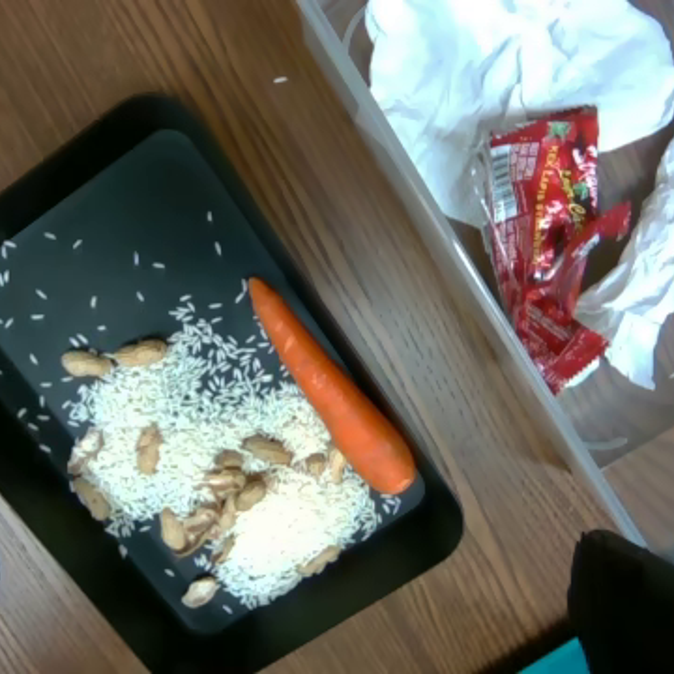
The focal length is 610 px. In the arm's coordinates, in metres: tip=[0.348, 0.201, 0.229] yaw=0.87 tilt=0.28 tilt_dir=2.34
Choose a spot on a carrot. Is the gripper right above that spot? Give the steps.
Carrot: at (367, 439)
Going straight down, the gripper lands at: (271, 327)
Offset right in the image ~ 0.050 m
Offset up in the image ~ -0.056 m
Image right, in the arm's axes = (cos(yaw), sin(yaw)) = (cos(0.87), sin(0.87)) = (0.645, 0.764)
Image up, in the arm's axes = (-sin(yaw), cos(yaw)) = (-0.764, 0.645)
Move = offset right * image right + offset up * image up = 0.050 * (0.645, 0.764) + (-0.056) * (-0.764, 0.645) = (0.075, 0.002) m
Target = tip + move = (0.348, 0.201) + (0.075, 0.002) = (0.423, 0.203) m
Distance to move = sqrt(0.075**2 + 0.002**2) = 0.075 m
Lined up (within 0.02 m)? 0.075 >= 0.02, so no
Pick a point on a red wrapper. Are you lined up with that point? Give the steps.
Red wrapper: at (551, 225)
Going straight down, the gripper lands at: (271, 327)
Offset right in the image ~ 0.135 m
Offset up in the image ~ 0.054 m
Image right, in the arm's axes = (cos(yaw), sin(yaw)) = (cos(0.87), sin(0.87)) = (0.645, 0.764)
Image up, in the arm's axes = (-sin(yaw), cos(yaw)) = (-0.764, 0.645)
Move = offset right * image right + offset up * image up = 0.135 * (0.645, 0.764) + 0.054 * (-0.764, 0.645) = (0.046, 0.138) m
Target = tip + move = (0.348, 0.201) + (0.046, 0.138) = (0.394, 0.339) m
Distance to move = sqrt(0.046**2 + 0.138**2) = 0.145 m
Lined up (within 0.02 m)? 0.145 >= 0.02, so no
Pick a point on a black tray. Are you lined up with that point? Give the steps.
Black tray: at (146, 161)
Going straight down, the gripper lands at: (271, 327)
Offset right in the image ~ -0.063 m
Offset up in the image ~ 0.083 m
Image right, in the arm's axes = (cos(yaw), sin(yaw)) = (cos(0.87), sin(0.87)) = (0.645, 0.764)
Image up, in the arm's axes = (-sin(yaw), cos(yaw)) = (-0.764, 0.645)
Move = offset right * image right + offset up * image up = -0.063 * (0.645, 0.764) + 0.083 * (-0.764, 0.645) = (-0.104, 0.005) m
Target = tip + move = (0.348, 0.201) + (-0.104, 0.005) = (0.244, 0.206) m
Distance to move = sqrt((-0.104)**2 + 0.005**2) = 0.104 m
Lined up (within 0.02 m)? 0.104 >= 0.02, so no
